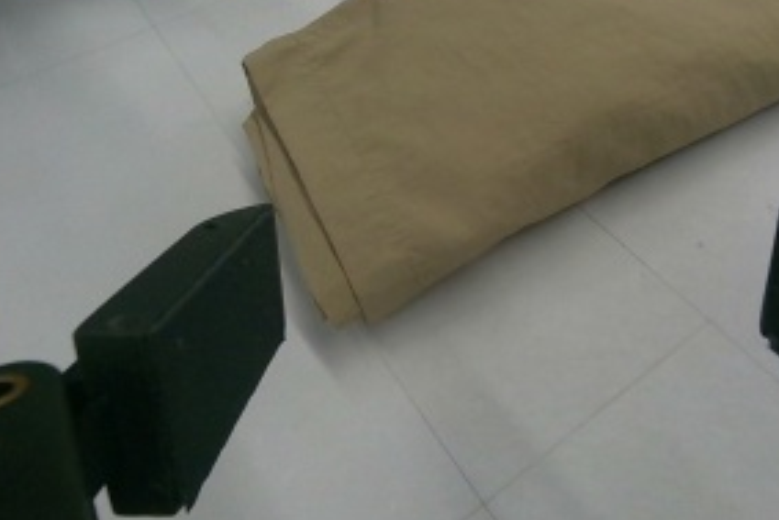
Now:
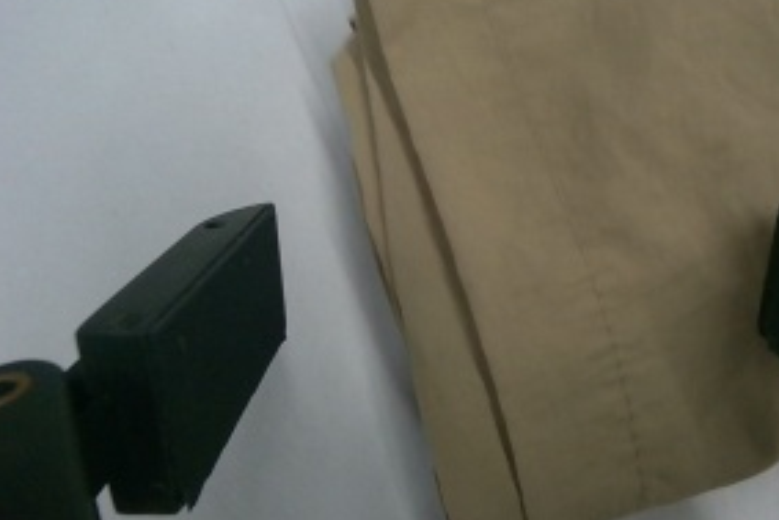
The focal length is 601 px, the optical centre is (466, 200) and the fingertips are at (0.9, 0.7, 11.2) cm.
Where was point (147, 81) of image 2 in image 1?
[139, 172]
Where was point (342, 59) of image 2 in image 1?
[247, 119]
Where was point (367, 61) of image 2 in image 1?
[258, 112]
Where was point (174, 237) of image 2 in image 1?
[174, 239]
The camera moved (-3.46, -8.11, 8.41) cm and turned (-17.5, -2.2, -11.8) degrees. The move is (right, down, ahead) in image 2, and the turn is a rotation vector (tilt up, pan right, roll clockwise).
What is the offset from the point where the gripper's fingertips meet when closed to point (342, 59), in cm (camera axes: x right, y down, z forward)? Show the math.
Same point in image 1: (247, 119)
Lens distortion: small
With the camera's turn undone = (247, 119) rotated by (17.5, 2.2, 11.8) degrees = (294, -126)
Parallax in y = -126 - 59 = -185 px
Pixels from centre = -126 - 200 = -326 px
Depth = (focal length * move down - pixels from centre * move ahead) / parallax = (601 * (-8.11) - (-326) * 8.41) / (-185) = (-4874.11 - (-2741.66)) / (-185) = -2132.45 / (-185) = 11.5 cm
Right of the camera = (x - centre x) * depth / focal length = (342 - 466) * 11.5 / 601 = -2.4 cm
Down from the camera = (y - centre y) * depth / focal length = (59 - 200) * 11.5 / 601 = -2.7 cm
Offset = (right, down, depth) - fingertips = (-2.4, -2.7, 11.5) - (0.9, 0.7, 11.2) = (-3.3, -3.4, 0.3) cm
Between the fingers? no
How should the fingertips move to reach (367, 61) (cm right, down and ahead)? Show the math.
Same point in image 1: (258, 112)
Lens distortion: small
With the camera's turn undone = (258, 112) rotated by (17.5, 2.2, 11.8) degrees = (307, -132)
Parallax in y = -132 - 61 = -193 px
Pixels from centre = -132 - 200 = -332 px
Depth = (focal length * move down - pixels from centre * move ahead) / parallax = (601 * (-8.11) - (-332) * 8.41) / (-193) = (-4874.11 - (-2792.12)) / (-193) = -2081.99 / (-193) = 10.8 cm
Right of the camera = (x - centre x) * depth / focal length = (367 - 466) * 10.8 / 601 = -1.8 cm
Down from the camera = (y - centre y) * depth / focal length = (61 - 200) * 10.8 / 601 = -2.5 cm
Offset = (right, down, depth) - fingertips = (-1.8, -2.5, 10.8) - (0.9, 0.7, 11.2) = (-2.7, -3.2, -0.4) cm
Between the fingers? no
